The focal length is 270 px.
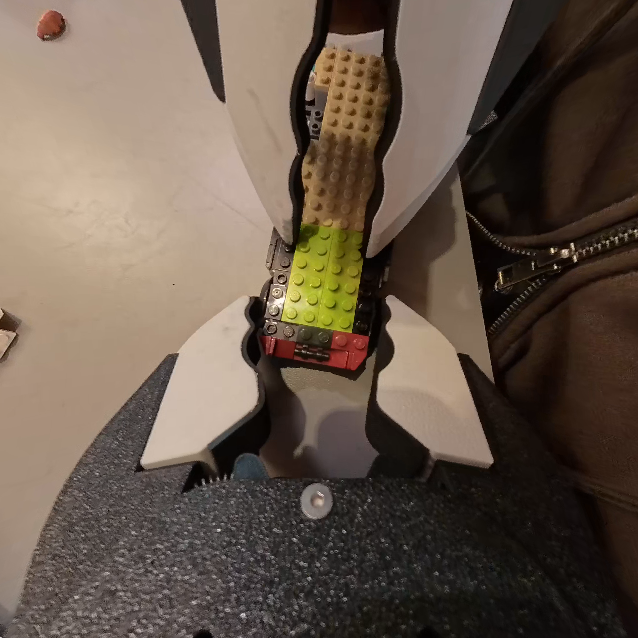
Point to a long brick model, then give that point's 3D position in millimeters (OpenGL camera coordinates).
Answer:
(324,276), at (3, 20, -124)

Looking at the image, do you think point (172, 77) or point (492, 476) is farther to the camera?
point (172, 77)

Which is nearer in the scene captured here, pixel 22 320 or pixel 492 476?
pixel 492 476

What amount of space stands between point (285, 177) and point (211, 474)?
9.4 cm

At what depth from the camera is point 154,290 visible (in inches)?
5.72

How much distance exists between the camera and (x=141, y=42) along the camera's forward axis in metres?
0.175

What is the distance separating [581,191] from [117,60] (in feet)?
0.879

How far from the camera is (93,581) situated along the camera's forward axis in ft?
0.133

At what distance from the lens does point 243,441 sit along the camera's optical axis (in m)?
0.069

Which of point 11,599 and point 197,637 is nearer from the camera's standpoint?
point 197,637

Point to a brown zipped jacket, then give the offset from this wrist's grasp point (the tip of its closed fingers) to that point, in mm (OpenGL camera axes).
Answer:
[569,310], offset (102, -7, 36)

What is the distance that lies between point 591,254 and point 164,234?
0.196 m

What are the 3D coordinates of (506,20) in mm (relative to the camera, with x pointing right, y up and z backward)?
(45, 72, -64)

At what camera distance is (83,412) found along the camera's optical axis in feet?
0.437

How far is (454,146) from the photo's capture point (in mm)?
83

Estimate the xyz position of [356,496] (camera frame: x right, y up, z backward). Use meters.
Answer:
(0.007, -0.033, -0.050)

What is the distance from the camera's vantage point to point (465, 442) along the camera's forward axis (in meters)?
0.064

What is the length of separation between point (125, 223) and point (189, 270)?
4.8 centimetres

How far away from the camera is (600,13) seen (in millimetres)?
99
